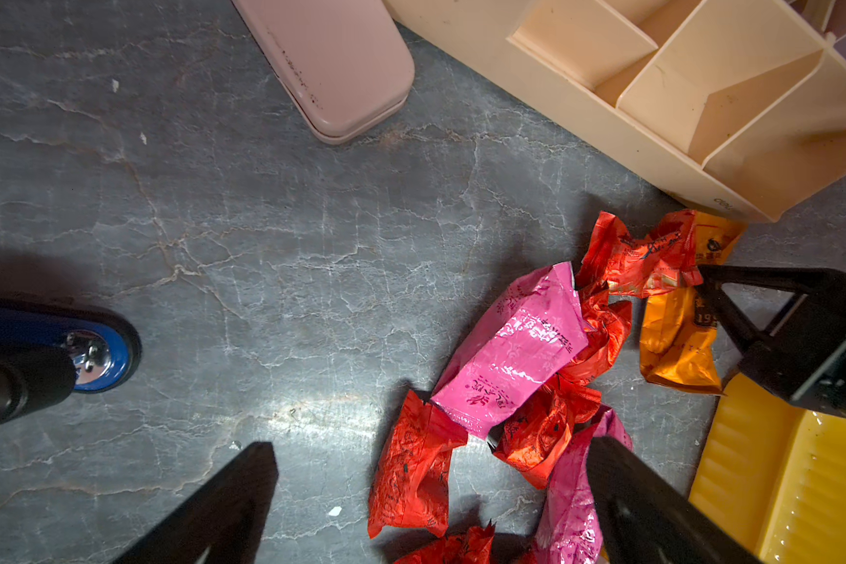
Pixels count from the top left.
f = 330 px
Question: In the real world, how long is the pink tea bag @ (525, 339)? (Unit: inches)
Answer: About 4.6 inches

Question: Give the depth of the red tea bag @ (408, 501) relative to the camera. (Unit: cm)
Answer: About 20.5 centimeters

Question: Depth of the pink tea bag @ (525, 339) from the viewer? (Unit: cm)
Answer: About 20.4 centimeters

